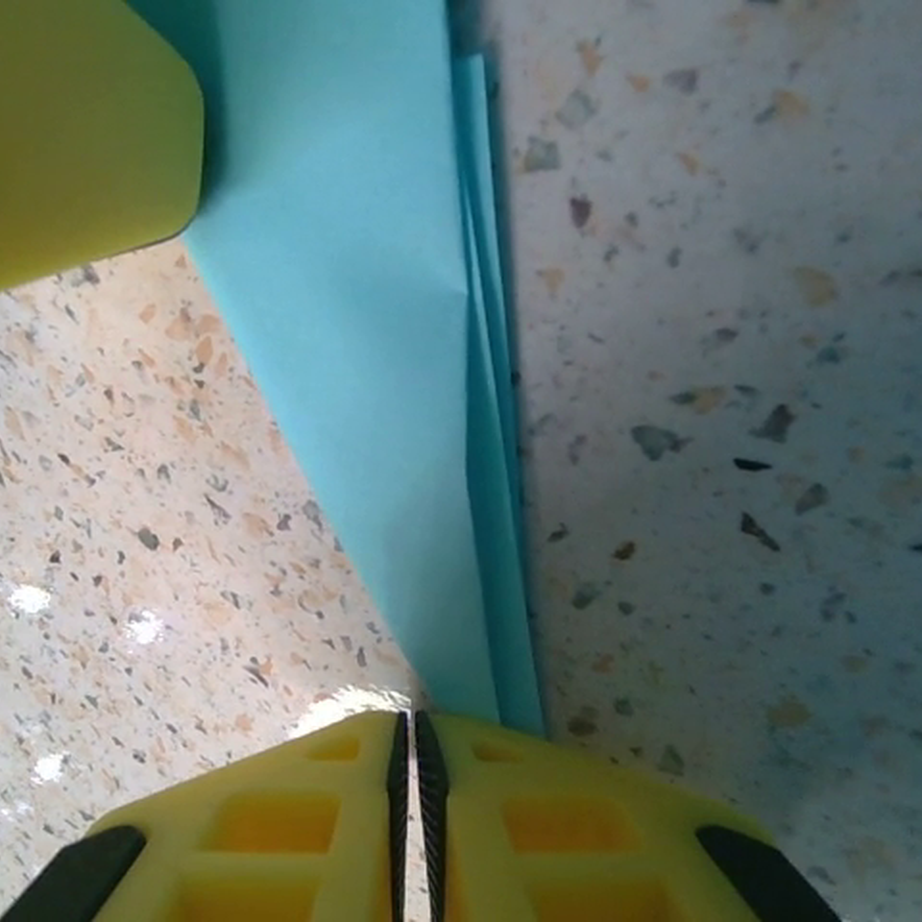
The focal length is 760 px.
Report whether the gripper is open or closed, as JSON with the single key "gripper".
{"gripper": "closed"}

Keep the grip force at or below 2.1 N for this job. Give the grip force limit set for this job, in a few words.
2.1 N

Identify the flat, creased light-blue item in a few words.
A folded piece of paper

What horizontal-and-vertical displacement aligns the gripper with the paper at 346,346? Use a full sentence.
In its own frame, the gripper should go toward the paper at 346,346 by 0.3 inches to the left and 1.9 inches up.

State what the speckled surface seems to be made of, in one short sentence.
It seems to be made of terrazzo or a similar speckled stone.

